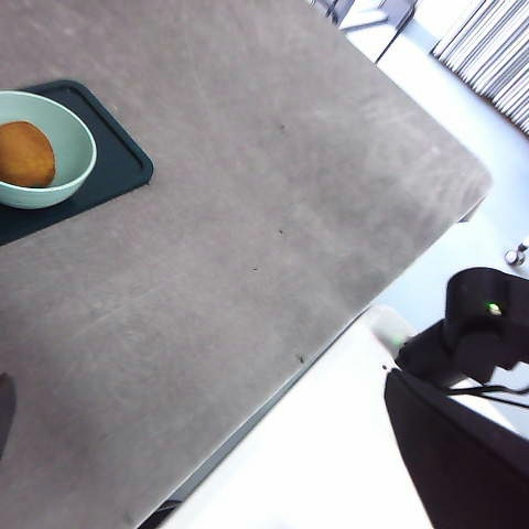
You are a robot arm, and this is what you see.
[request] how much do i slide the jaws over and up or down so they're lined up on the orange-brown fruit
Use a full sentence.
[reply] To aim the arm at the orange-brown fruit, jog it 0.163 m left and 0.009 m up.
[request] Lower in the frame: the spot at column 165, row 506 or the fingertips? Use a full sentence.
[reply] In the frame, the spot at column 165, row 506 appears lower than the fingertips.
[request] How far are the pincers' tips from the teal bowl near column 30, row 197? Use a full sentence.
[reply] Right now, the teal bowl is 0.362 m from the gripper tips.
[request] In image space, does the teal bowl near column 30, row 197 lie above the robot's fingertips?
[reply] Yes.
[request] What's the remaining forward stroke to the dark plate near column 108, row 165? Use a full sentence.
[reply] Only counting the approach direction, the dark plate is forward of the fingertip plane by 0.434 m.
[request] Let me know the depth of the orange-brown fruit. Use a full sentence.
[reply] Measured from the camera, the orange-brown fruit is 0.446 m away.
